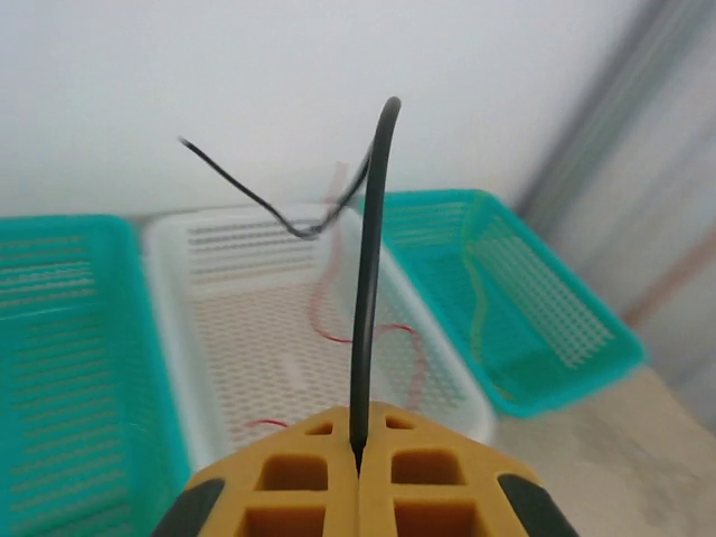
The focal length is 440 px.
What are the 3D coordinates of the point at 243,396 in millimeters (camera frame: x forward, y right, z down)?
(462, -117, 139)

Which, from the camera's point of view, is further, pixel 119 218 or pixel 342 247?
pixel 342 247

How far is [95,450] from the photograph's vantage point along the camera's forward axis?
0.390m

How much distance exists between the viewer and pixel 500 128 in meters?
0.757

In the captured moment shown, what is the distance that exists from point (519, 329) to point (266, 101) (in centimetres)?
48.5

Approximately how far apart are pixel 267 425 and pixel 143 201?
347mm

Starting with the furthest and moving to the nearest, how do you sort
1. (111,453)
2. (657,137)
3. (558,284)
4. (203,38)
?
(657,137)
(558,284)
(203,38)
(111,453)

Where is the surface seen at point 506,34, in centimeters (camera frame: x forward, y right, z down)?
(62.1, 22.0, -33.3)

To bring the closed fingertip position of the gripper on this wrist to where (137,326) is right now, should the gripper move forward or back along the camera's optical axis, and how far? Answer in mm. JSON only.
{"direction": "forward", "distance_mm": 300}

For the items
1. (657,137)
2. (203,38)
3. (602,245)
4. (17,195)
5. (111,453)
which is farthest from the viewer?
(602,245)

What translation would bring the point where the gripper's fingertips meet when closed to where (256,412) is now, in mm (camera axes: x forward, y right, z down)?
(360, -102, 119)

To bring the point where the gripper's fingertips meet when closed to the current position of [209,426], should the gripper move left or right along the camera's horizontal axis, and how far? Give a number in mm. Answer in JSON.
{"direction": "left", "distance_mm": 141}

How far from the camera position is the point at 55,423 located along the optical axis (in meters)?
0.397

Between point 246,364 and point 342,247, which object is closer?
point 246,364

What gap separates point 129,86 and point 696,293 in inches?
33.24

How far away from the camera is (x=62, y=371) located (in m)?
0.430

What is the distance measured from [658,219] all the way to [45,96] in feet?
2.860

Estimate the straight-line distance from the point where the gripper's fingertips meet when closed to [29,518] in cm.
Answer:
39.7

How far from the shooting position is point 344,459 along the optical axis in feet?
0.225

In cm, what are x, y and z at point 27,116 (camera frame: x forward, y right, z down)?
(45.9, -34.7, -15.8)

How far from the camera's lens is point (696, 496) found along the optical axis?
533mm

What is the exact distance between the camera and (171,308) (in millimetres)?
407

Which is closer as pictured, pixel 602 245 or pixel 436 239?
pixel 436 239

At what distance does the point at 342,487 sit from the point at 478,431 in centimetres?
37.4

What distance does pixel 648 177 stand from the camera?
2.353 ft

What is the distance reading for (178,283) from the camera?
0.505m

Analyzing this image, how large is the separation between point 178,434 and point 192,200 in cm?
37.9
